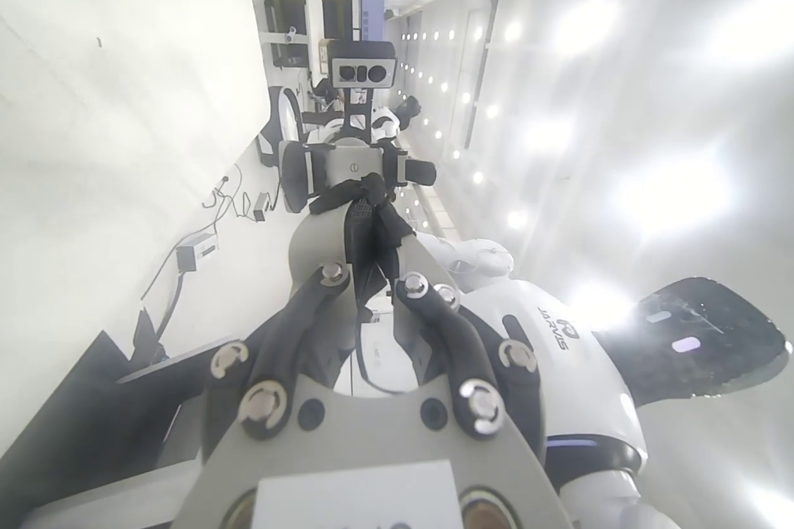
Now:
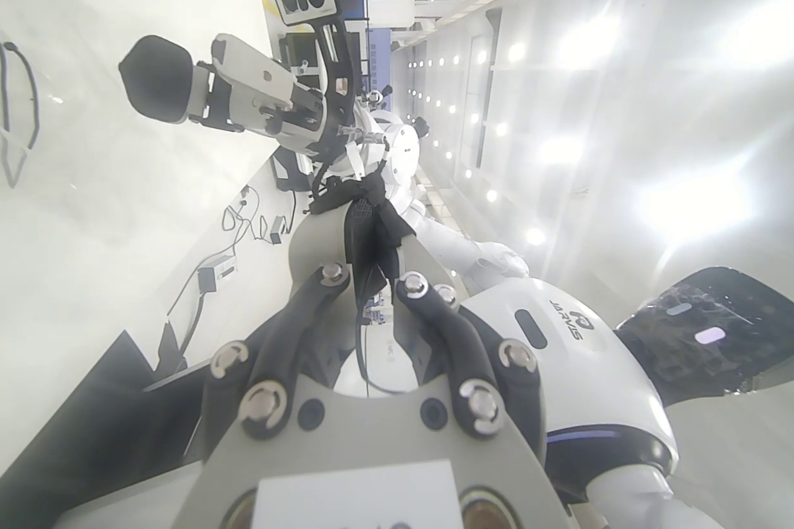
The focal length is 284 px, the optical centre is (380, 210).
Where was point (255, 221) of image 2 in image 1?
[238, 197]
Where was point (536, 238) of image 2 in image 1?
[517, 222]
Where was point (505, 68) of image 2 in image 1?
[500, 46]
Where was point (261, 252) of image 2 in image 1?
[243, 229]
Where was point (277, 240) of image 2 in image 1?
[260, 217]
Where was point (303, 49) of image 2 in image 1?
[291, 13]
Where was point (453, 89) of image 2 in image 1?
[447, 66]
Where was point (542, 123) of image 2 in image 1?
[533, 107]
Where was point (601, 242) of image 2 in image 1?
[579, 229]
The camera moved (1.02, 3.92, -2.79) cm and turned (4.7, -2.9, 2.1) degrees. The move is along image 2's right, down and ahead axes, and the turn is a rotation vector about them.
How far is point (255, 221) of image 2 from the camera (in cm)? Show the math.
Match in image 1: (238, 197)
Lens distortion: small
Without the rotation = (238, 197) rotated by (-4.7, 2.9, -2.1) degrees = (256, 225)
Parallax in y = 225 - 221 = 4 px, too small to triangulate
Estimated depth: about 223.9 cm
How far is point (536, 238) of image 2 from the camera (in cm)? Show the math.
Match in image 1: (517, 222)
Lens distortion: small
Without the rotation = (517, 222) rotated by (-4.7, 2.9, -2.1) degrees = (537, 241)
Parallax in y = 241 - 238 = 3 px, too small to triangulate
Estimated depth: about 444.3 cm
